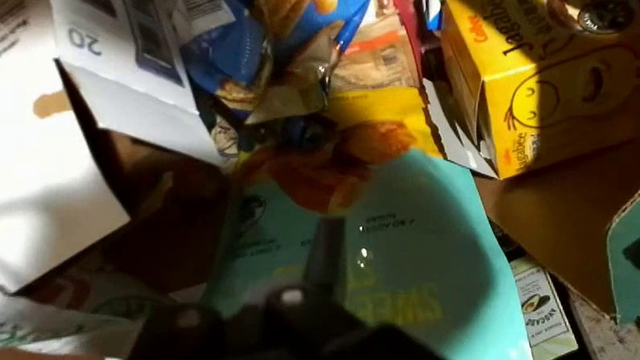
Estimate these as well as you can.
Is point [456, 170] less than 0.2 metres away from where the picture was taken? nope
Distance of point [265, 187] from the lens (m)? 0.428 metres
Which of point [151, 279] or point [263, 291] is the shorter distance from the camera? point [263, 291]
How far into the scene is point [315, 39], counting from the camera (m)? 0.414 metres
